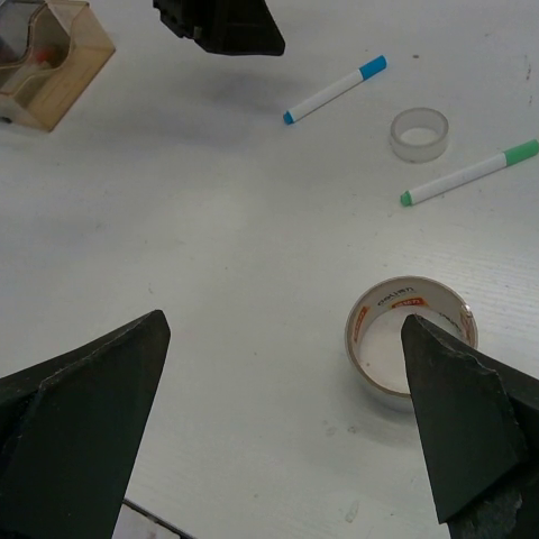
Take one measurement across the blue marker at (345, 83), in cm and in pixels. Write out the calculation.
Actual size ≈ 12.3 cm
Edges: (284, 120), (385, 60)
Apparent size = √((385 - 284)² + (120 - 60)²) = 117 px
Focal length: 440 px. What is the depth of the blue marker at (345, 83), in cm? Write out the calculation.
Depth = focal length · actual size / apparent size = 440 · 12.3 / 117 = 46.3 cm
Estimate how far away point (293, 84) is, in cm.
48.0
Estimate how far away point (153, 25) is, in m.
0.60
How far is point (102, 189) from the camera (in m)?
0.48
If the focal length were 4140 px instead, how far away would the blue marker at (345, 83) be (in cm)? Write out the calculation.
Depth = focal length · actual size / apparent size = 4140 · 12.3 / 117 = 435.2 cm
